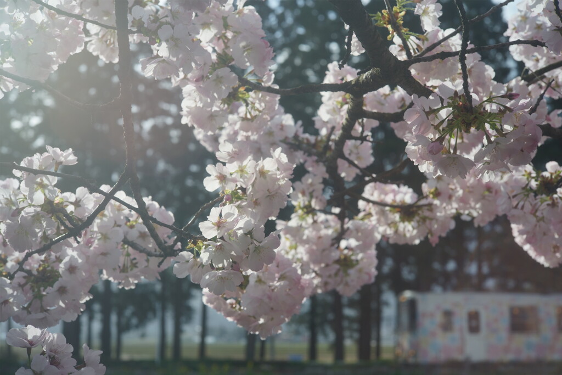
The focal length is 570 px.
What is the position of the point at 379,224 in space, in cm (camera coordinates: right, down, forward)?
(82, 31, 471)

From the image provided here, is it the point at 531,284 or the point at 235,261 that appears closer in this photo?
the point at 235,261

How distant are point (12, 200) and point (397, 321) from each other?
60.4 ft

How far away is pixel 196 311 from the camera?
4116cm

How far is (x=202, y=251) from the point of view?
8.04 ft

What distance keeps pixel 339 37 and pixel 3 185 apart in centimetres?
1505

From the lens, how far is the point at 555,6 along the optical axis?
261cm

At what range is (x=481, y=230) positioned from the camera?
2170cm

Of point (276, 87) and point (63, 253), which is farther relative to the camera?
point (276, 87)

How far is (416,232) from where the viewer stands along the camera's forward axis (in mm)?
4543

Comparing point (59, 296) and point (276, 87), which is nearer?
point (59, 296)

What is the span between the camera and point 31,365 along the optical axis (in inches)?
103

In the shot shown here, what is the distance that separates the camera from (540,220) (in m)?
3.75

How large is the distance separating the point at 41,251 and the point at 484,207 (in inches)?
126

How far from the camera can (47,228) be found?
113 inches

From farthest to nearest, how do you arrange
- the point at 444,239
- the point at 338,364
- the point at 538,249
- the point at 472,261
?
the point at 472,261, the point at 444,239, the point at 338,364, the point at 538,249

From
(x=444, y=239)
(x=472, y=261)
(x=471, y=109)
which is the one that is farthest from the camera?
(x=472, y=261)

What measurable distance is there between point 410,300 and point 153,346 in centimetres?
6695

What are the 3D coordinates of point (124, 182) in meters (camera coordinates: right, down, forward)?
(-0.82, -0.03, 2.97)

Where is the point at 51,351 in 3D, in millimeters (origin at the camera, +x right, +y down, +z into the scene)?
(-1084, 774, 2672)

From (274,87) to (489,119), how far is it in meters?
1.98

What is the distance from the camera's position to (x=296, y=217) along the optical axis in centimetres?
460

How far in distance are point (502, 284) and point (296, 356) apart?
12436 millimetres
